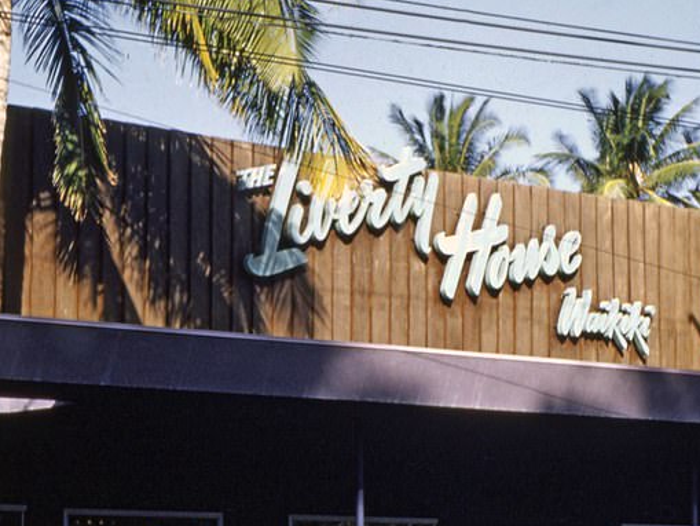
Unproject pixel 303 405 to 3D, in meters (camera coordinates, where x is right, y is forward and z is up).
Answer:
(-0.47, 17.44, -1.43)

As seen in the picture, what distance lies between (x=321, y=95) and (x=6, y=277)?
17.3 ft

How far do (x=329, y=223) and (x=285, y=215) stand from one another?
0.67 m

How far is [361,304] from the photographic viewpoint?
2367cm

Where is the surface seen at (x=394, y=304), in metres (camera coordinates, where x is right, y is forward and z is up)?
(0.60, 23.96, -0.58)

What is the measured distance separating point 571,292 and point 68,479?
8579mm

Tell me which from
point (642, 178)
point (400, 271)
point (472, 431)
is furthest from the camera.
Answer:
point (642, 178)

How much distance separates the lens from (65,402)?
17.9 m

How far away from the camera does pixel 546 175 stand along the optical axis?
188 ft

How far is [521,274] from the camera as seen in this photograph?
984 inches

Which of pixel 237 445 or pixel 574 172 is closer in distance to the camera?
pixel 237 445

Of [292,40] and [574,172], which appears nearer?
[292,40]

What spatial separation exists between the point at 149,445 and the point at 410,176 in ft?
18.9

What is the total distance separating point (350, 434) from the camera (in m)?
20.6

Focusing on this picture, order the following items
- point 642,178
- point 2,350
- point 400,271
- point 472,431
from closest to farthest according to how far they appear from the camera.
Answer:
point 2,350
point 472,431
point 400,271
point 642,178

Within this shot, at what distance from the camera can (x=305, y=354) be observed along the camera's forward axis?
16.6 metres

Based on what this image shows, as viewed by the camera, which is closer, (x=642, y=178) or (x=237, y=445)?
(x=237, y=445)

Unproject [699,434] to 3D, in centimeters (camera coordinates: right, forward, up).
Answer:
(405, 2022, -199)

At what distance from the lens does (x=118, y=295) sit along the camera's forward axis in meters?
21.5

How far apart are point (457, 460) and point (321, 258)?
3.25 m

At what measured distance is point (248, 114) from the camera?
17877mm

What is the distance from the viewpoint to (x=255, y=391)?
16.3 m

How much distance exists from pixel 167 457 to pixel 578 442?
512cm
